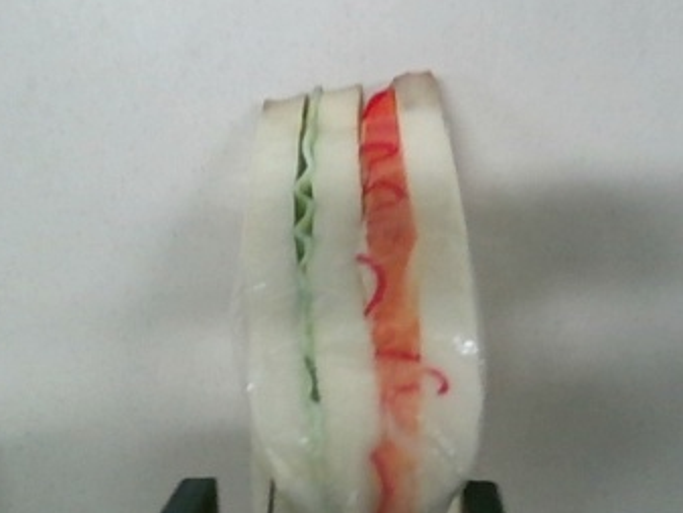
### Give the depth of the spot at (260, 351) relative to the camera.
About 15.8 centimetres

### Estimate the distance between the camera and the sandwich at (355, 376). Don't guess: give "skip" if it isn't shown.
About 15.1 centimetres

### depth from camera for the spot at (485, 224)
About 21.5 centimetres

